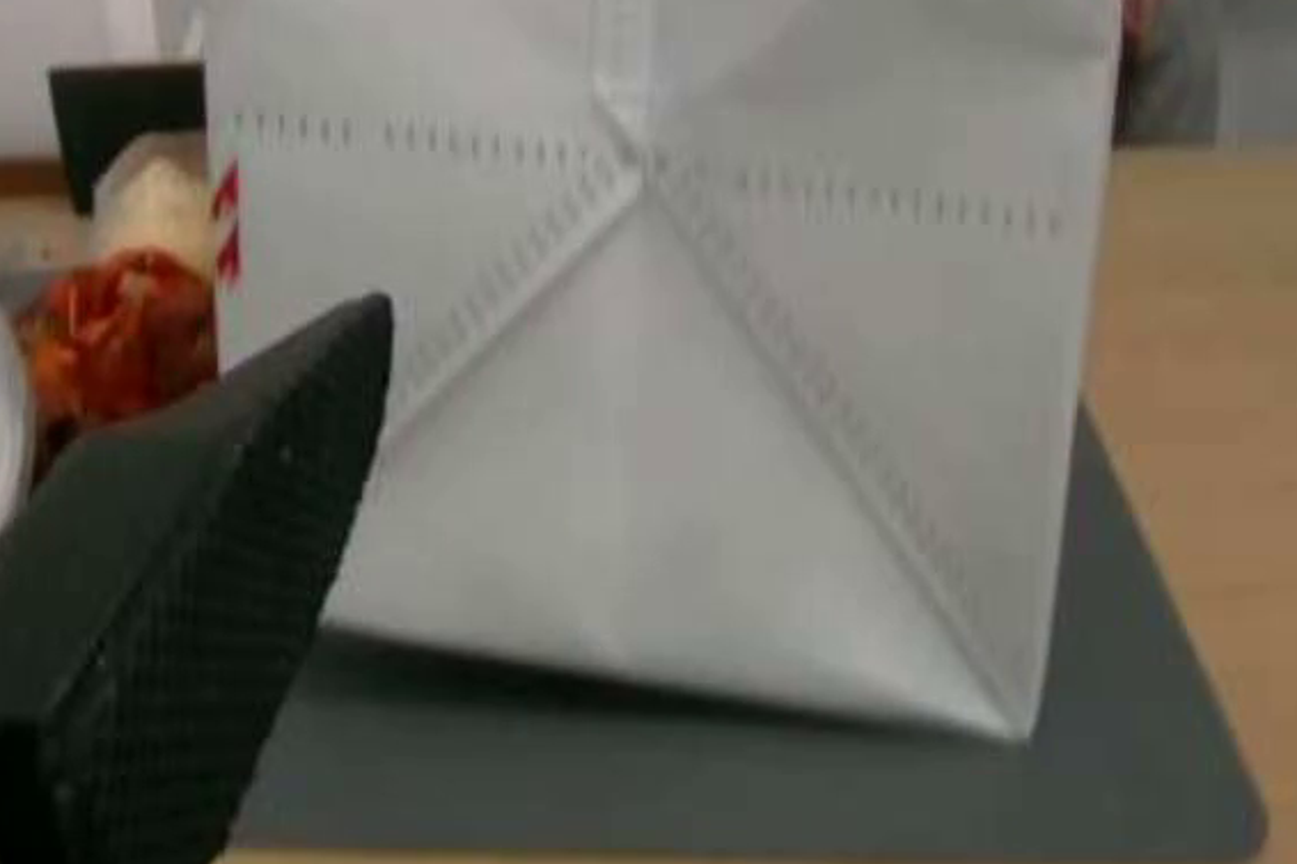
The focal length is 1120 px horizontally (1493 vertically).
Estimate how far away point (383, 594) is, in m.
0.25
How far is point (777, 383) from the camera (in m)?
0.23
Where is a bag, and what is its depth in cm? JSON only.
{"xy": [677, 143], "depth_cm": 22.9}
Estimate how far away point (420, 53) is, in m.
0.23
